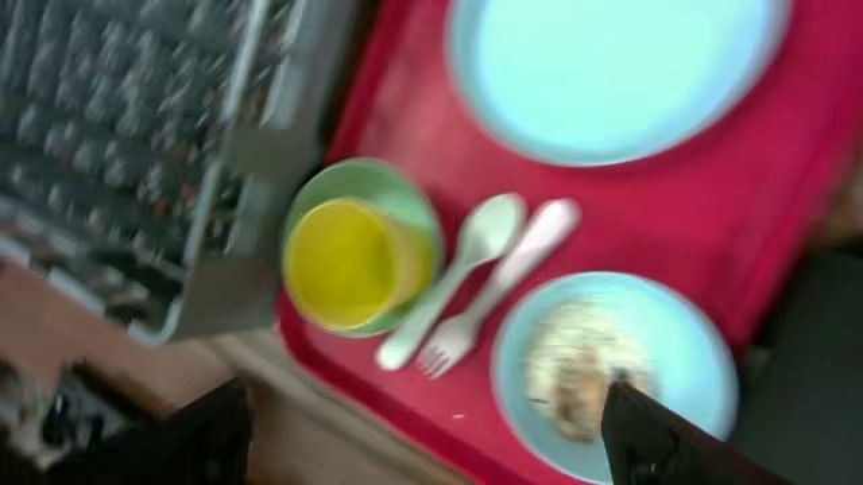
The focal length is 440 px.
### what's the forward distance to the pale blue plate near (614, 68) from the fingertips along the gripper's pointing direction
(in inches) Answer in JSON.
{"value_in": 9.0}

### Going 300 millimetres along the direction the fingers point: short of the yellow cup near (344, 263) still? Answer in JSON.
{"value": false}

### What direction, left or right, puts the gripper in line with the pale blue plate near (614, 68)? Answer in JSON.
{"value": "right"}

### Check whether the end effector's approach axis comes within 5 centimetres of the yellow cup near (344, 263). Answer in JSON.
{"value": false}

